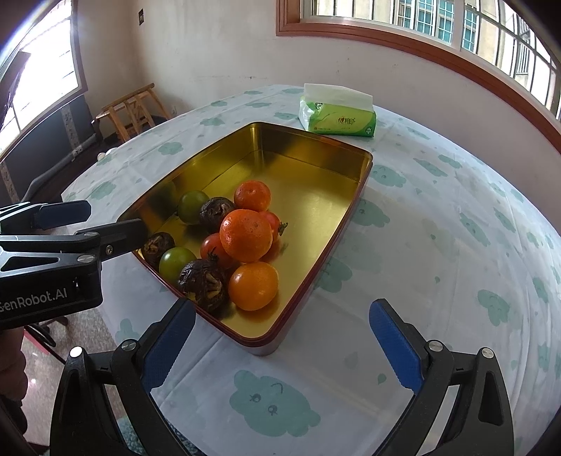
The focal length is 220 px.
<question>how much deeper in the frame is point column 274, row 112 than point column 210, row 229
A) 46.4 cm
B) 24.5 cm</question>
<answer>B</answer>
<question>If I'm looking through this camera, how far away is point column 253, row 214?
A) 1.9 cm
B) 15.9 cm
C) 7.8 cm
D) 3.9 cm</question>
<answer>B</answer>
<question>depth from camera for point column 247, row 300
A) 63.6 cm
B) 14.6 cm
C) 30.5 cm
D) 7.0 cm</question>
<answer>B</answer>
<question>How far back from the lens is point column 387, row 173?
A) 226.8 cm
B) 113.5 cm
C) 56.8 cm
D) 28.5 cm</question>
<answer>D</answer>
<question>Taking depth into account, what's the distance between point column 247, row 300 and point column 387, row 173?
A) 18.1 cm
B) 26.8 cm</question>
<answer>B</answer>
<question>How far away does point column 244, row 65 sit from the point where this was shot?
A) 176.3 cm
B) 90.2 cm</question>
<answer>B</answer>
